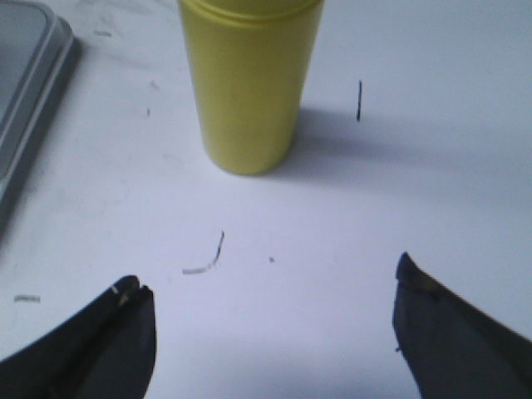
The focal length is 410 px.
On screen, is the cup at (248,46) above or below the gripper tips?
above
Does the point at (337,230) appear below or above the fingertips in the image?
above
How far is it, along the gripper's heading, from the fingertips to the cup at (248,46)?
7.7 centimeters
